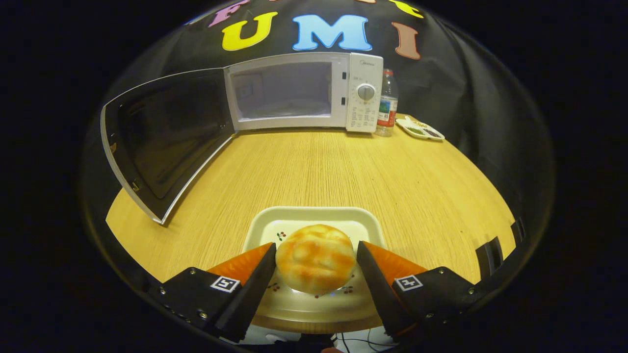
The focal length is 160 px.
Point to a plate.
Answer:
[314, 221]

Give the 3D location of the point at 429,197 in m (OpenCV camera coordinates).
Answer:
(0.170, 0.027, 0.205)

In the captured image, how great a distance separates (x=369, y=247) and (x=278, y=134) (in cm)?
37.0

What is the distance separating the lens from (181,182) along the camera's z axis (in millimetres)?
213

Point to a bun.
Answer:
[316,258]

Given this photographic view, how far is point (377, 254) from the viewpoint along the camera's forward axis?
11.3cm

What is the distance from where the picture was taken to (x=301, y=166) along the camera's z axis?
0.896ft

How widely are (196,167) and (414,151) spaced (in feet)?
1.58

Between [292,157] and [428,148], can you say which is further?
[428,148]

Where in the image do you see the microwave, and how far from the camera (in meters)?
(304,90), 0.322 meters

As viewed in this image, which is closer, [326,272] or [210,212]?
[326,272]

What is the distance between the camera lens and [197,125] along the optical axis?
0.793ft

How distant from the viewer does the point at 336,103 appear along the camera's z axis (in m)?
0.32

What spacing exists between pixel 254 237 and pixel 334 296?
106 millimetres

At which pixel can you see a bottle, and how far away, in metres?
(387, 103), 0.326 metres

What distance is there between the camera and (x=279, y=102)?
34.6 cm

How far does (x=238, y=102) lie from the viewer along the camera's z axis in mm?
338

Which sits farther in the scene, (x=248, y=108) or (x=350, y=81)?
(x=248, y=108)

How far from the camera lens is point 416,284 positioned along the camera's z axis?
58 mm

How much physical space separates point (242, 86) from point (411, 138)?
18.94 inches

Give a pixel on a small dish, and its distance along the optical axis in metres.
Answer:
(421,128), 0.437 metres

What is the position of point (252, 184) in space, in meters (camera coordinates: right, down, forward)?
(-0.102, 0.003, 0.237)
